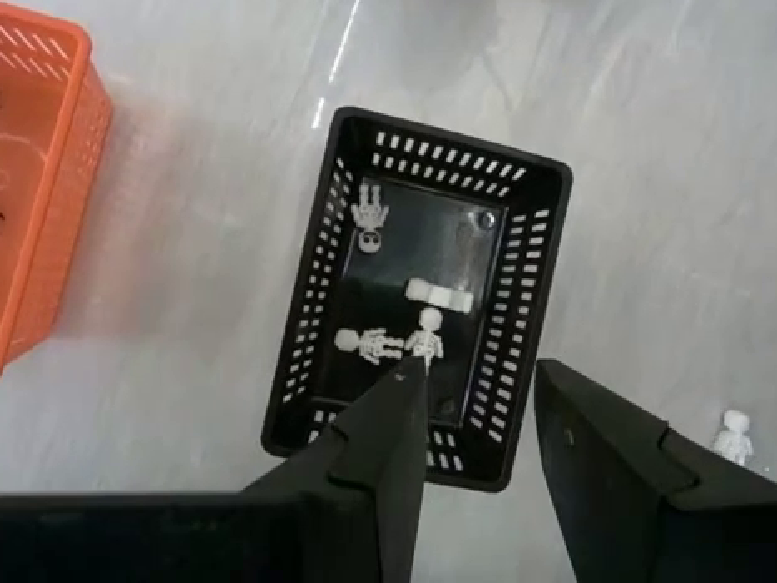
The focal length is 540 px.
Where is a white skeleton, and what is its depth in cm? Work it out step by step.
Location: (368, 210)
Edge pixels: (370, 185), (370, 252)
Span in the image = 252 - 185 = 67 px
True span: about 3.5 cm
Depth = focal length * true span / span in the image = 540 * 3.5 / 67 = 28.2 cm
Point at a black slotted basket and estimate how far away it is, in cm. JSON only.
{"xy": [450, 177], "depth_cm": 27.4}
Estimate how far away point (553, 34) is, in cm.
30.3
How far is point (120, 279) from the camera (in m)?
0.27
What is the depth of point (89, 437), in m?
0.27
